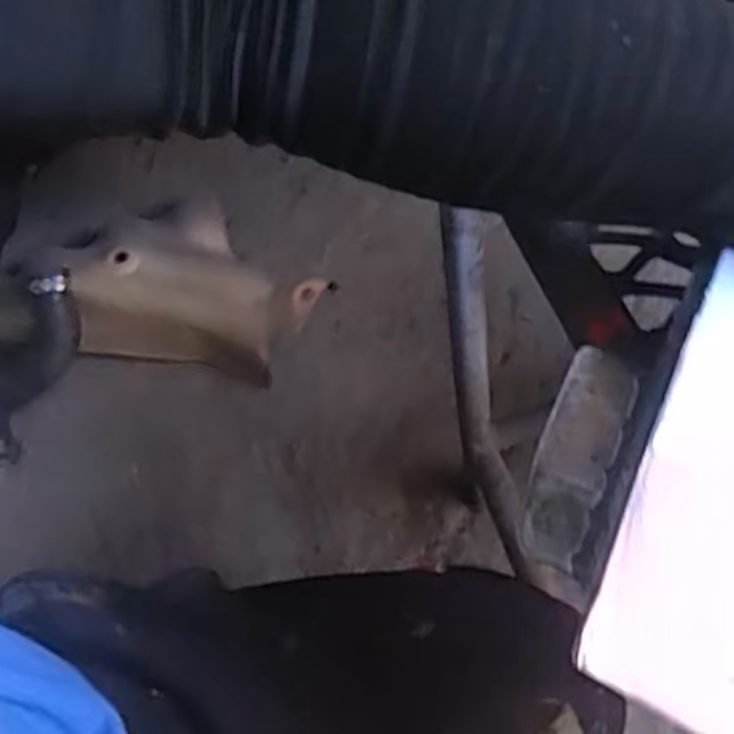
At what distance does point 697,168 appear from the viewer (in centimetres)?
22.7

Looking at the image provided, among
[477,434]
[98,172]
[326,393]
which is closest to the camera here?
[477,434]

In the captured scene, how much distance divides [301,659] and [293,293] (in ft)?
1.491

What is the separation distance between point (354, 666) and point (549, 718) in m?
0.118

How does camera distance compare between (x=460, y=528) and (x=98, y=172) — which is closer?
(x=460, y=528)

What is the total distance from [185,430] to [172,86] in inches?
27.61

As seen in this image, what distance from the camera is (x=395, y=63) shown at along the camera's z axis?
0.226m

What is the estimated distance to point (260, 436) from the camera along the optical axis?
2.952ft

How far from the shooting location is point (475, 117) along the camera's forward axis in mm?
227

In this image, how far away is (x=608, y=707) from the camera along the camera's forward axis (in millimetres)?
541

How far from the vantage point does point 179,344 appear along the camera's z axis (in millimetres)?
915

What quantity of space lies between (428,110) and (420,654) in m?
0.353

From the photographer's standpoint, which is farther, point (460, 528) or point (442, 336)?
point (442, 336)

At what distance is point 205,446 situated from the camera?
2.956 feet

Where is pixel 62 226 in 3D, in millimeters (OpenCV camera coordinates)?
(-388, -190, 1115)

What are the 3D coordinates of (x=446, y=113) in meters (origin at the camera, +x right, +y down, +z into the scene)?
(0.023, -0.073, 0.230)

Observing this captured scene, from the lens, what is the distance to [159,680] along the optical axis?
47.4cm

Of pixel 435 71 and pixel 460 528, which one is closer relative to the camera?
pixel 435 71

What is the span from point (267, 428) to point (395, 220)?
351 mm

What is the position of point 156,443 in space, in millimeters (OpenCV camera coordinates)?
(-208, 67, 906)

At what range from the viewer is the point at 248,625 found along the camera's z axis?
0.496 metres

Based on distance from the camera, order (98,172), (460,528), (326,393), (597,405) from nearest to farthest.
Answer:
1. (597,405)
2. (460,528)
3. (326,393)
4. (98,172)

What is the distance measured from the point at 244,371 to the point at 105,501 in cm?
17.5
